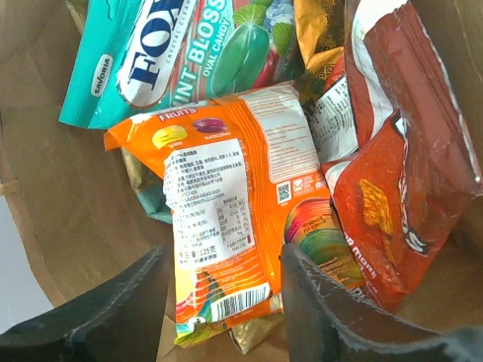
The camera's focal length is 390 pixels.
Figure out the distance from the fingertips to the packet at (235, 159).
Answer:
around 6.8 cm
